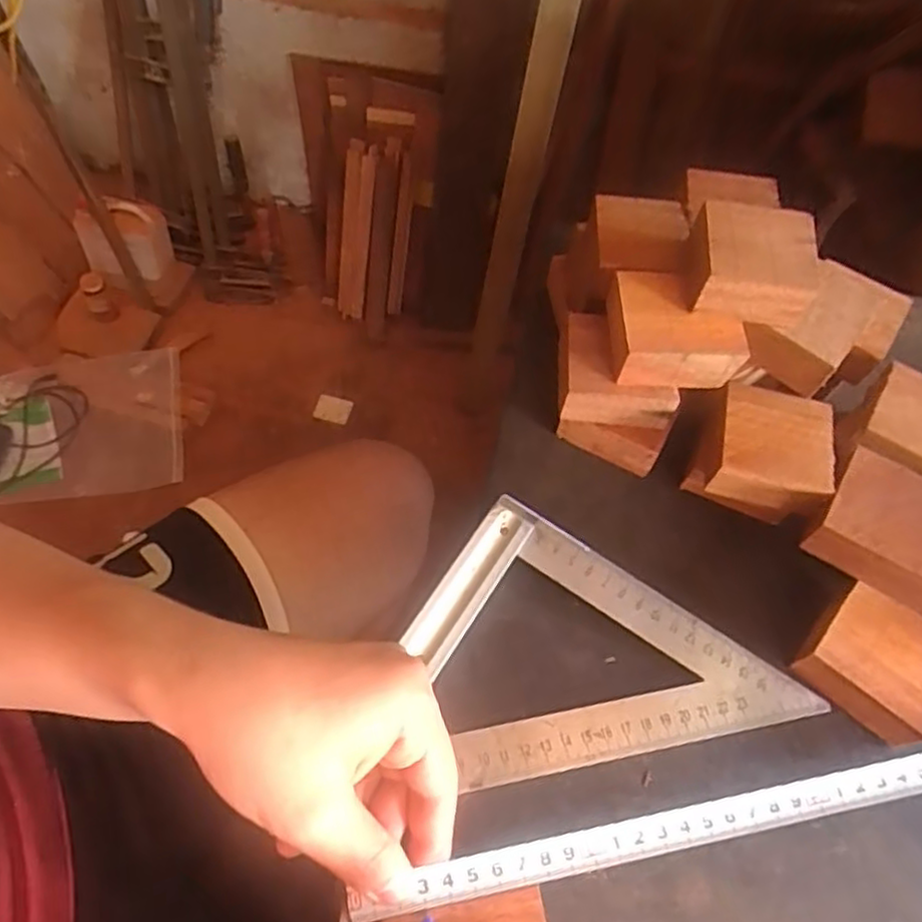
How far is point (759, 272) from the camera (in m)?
0.339
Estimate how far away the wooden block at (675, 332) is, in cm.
36.4
